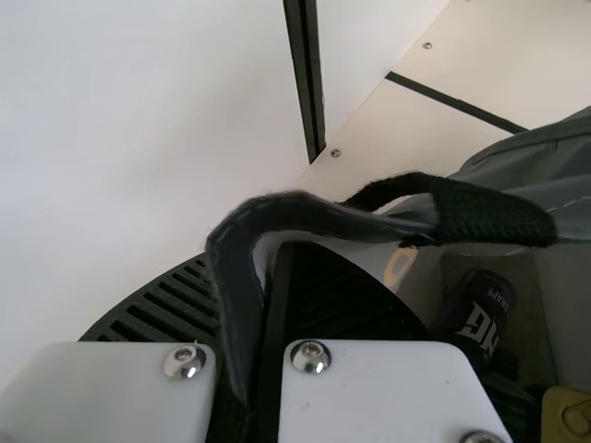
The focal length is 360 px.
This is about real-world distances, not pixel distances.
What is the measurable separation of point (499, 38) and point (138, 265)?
0.614 m

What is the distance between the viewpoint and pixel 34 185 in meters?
0.203

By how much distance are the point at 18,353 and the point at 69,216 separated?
0.372 feet

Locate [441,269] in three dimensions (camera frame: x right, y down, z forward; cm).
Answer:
(16.8, 6.2, 41.1)

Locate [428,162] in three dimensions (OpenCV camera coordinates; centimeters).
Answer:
(17.7, -7.1, 47.9)

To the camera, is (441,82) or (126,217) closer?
(126,217)

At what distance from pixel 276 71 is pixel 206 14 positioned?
0.335 feet

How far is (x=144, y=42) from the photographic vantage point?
21.4 centimetres

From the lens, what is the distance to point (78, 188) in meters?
0.227

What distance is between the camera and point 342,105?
48.1cm

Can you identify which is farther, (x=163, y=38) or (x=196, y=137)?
(x=196, y=137)

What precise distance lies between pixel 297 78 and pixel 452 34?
36.0 centimetres

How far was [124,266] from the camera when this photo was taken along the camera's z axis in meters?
0.299

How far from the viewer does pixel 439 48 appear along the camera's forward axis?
0.566m

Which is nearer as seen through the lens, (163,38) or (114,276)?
(163,38)

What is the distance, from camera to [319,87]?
0.410 m

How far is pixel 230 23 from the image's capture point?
10.15 inches

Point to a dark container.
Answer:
(477, 318)

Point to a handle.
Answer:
(238, 305)
